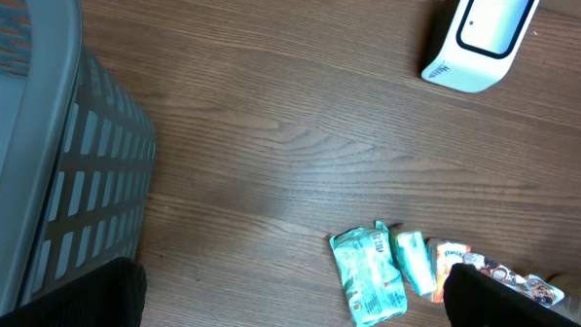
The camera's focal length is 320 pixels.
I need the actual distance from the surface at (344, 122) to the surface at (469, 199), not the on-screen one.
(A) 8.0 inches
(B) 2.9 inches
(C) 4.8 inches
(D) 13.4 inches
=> (A)
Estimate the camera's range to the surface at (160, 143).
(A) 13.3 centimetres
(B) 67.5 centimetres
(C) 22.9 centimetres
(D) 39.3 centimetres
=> (D)
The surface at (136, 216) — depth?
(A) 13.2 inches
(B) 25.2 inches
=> (A)
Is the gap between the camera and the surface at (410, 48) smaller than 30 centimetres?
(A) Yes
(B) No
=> (B)
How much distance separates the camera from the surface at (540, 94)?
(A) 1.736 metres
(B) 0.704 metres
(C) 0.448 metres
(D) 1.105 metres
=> (C)
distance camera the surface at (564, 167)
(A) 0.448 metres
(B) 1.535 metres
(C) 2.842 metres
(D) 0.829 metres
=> (A)
